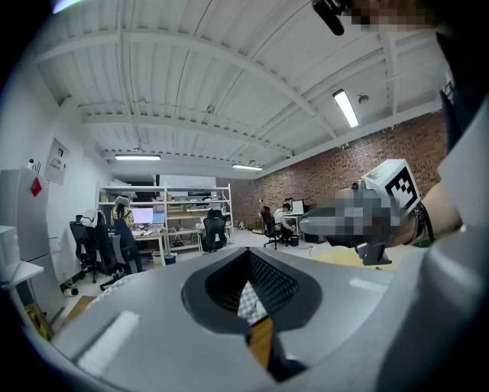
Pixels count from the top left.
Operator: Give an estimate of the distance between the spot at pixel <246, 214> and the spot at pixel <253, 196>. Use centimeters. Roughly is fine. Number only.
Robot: 83
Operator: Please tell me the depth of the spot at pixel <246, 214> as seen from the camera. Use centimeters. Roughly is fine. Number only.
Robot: 482
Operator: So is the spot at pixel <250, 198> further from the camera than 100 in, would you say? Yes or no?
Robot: Yes.
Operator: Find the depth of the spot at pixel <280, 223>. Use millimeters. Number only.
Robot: 2855
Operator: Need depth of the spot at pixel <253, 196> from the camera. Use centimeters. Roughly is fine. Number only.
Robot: 474
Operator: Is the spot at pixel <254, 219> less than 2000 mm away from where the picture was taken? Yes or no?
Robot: No.
